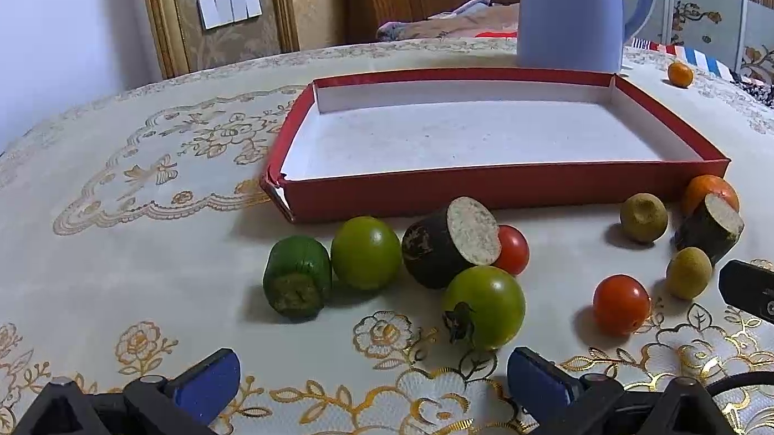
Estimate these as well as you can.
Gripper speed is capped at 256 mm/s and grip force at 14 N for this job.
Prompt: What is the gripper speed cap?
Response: 256 mm/s

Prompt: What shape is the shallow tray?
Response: Rectangular

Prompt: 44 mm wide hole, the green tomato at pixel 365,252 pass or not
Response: Yep.

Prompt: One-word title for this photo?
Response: Vegetables

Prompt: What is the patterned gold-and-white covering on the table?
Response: Tablecloth

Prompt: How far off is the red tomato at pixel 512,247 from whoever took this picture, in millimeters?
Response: It's about 187 mm away.

